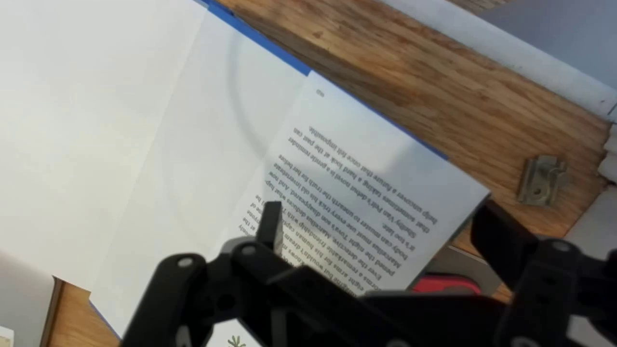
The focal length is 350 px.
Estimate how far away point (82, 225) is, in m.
0.26
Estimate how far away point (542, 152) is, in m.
0.23
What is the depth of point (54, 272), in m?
0.28
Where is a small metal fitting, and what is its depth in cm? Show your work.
Position in the image: (540, 185)
Endpoints: (536, 206), (549, 155)
Size in pixels = √((549 − 536)² + (206 − 155)²) = 53 px
Actual size ≈ 3.5 cm
Distance = focal length × actual size / size in pixels = 350 × 3.5 / 53 = 23.1 cm
